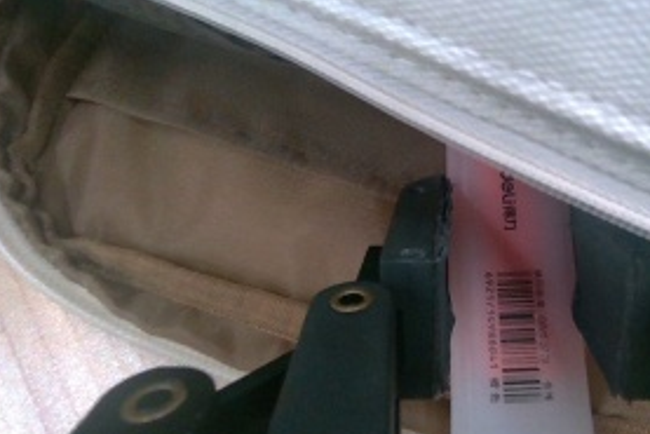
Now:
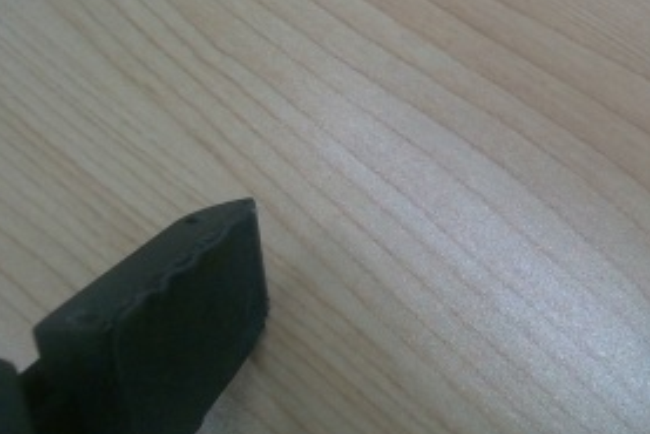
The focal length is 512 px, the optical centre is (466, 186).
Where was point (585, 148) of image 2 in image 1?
out of view
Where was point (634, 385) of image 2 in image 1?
out of view
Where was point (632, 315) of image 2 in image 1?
out of view
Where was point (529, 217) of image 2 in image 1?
out of view
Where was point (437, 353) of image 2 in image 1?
out of view
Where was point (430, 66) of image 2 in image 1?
out of view
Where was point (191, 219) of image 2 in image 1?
on the gripper
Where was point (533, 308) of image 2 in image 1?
out of view
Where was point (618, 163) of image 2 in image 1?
out of view
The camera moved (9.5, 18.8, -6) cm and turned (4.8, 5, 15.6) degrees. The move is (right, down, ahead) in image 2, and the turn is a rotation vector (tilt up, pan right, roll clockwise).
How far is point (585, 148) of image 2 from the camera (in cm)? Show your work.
In image 1: out of view, so can't triangulate
Depth ≈ 11.2 cm
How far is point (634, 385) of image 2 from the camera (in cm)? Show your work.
In image 1: out of view, so can't triangulate
Depth ≈ 9.1 cm
